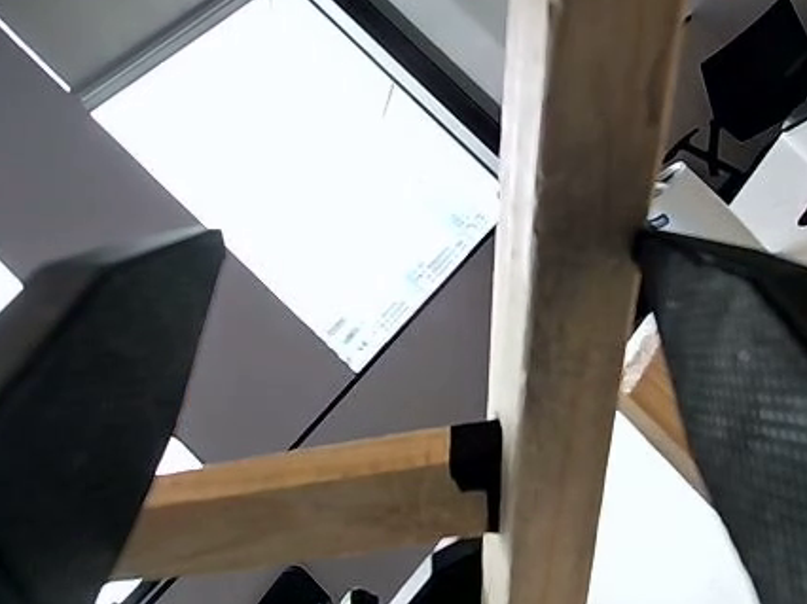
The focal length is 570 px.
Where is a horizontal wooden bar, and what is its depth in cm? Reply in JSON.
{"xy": [379, 493], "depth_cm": 14.7}
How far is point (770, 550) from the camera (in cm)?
6.4
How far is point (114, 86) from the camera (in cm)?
192.4
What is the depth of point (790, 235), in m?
0.75
